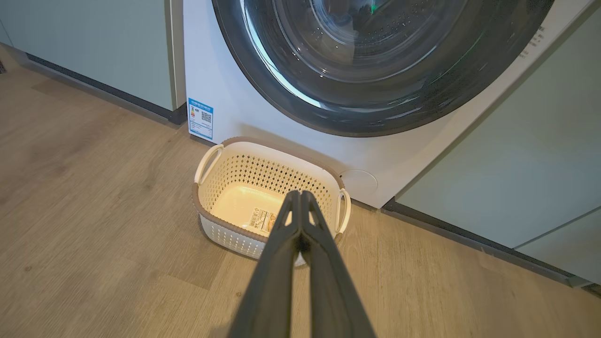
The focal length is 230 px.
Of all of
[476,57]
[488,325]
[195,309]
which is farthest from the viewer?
[488,325]

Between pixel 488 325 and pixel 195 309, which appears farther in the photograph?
pixel 488 325

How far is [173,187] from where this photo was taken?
22.46 inches

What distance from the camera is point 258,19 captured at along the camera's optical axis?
39.5cm

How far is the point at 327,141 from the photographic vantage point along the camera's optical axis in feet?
1.806

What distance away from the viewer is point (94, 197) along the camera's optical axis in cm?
50.8

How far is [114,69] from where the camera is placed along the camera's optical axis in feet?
1.860

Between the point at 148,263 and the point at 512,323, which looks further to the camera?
the point at 512,323

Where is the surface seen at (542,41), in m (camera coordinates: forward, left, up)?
(0.315, -0.363, 0.184)

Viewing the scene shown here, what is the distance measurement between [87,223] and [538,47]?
874 mm

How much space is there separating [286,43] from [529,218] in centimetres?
73.2

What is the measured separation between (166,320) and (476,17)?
68.8cm

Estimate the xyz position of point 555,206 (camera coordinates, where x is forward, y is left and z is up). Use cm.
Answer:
(52.1, -62.0, -10.2)

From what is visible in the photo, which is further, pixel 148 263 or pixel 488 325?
pixel 488 325

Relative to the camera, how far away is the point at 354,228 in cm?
64.1

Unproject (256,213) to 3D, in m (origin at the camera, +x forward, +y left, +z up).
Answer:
(0.574, 0.106, -0.122)

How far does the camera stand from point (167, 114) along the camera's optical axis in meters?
0.662

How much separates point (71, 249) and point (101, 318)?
0.513 feet

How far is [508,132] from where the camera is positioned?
42.7 cm

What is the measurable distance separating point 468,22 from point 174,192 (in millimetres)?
658

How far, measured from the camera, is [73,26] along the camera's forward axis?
1.677 feet

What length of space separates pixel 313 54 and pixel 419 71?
0.624 ft

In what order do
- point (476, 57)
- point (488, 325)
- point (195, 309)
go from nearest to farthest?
point (476, 57) < point (195, 309) < point (488, 325)
